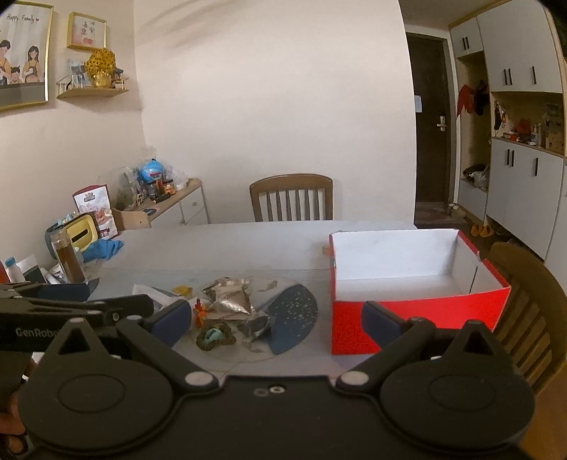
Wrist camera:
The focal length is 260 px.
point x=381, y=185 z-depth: 1.444 m
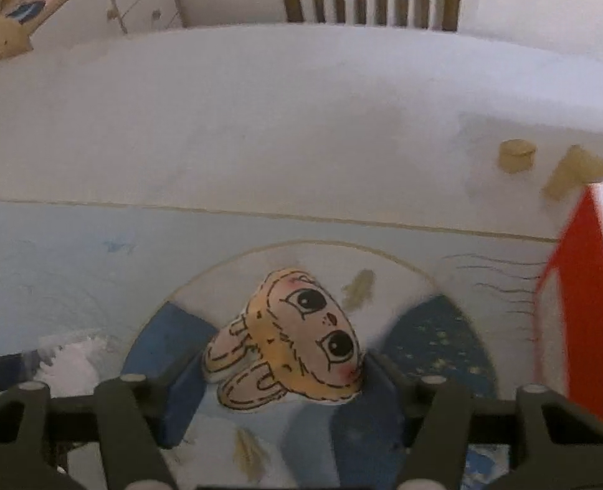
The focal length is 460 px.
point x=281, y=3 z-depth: 1.159 m
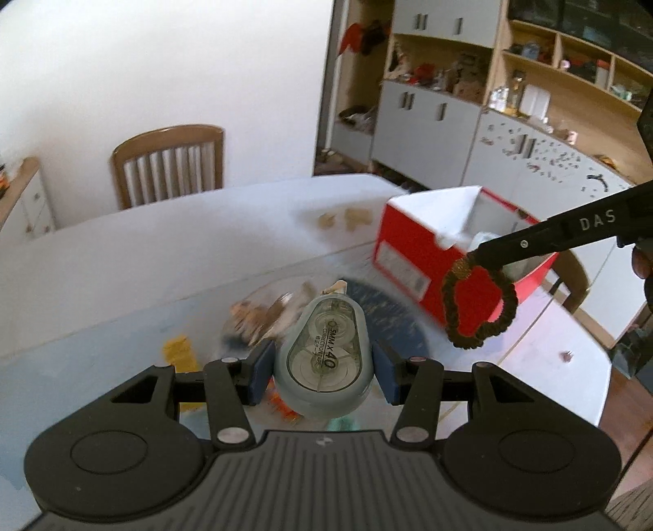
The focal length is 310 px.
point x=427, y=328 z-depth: 0.385 m
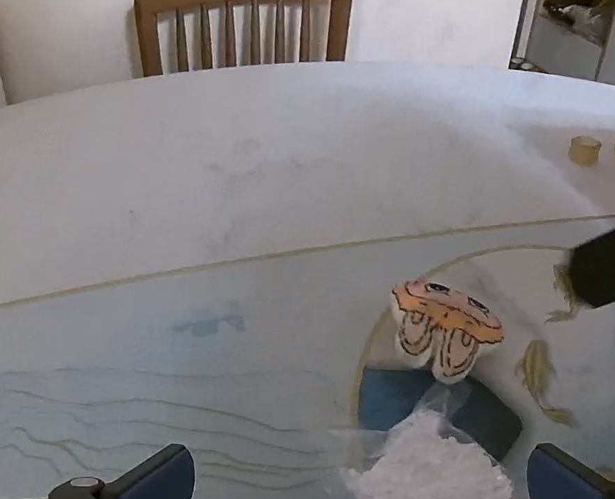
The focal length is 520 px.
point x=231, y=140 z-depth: 0.387 m
